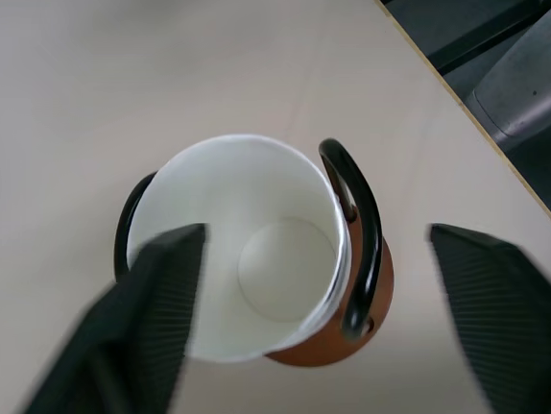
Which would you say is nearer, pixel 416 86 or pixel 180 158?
pixel 180 158

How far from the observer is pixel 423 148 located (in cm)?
24.1

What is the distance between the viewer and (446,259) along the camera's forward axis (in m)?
0.096

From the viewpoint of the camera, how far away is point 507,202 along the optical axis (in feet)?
0.723

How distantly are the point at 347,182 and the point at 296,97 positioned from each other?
0.158 metres

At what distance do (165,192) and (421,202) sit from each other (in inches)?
6.21

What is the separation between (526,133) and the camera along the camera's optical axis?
0.436 meters

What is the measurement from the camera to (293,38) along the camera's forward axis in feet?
0.932

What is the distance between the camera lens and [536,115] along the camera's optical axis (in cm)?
40.1

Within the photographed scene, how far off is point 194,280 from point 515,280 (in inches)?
2.69

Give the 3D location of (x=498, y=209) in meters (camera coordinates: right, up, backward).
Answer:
(0.132, -0.002, -0.220)

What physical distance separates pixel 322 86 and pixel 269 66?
4.5cm

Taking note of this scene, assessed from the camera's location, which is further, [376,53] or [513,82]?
[513,82]

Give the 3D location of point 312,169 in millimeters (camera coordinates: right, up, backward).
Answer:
(15, 15, -151)

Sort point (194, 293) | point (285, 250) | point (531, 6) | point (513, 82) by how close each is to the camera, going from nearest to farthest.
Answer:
point (194, 293) → point (285, 250) → point (513, 82) → point (531, 6)

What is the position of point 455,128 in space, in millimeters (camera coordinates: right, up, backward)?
(115, 50, -239)

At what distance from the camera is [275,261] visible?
0.773 ft

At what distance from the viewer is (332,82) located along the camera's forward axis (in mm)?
268

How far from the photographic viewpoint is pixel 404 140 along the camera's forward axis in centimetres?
24.5

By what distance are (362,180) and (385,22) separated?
0.196 metres

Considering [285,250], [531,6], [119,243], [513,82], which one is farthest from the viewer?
[531,6]

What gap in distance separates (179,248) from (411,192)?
0.187 meters

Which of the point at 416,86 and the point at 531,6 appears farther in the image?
the point at 531,6
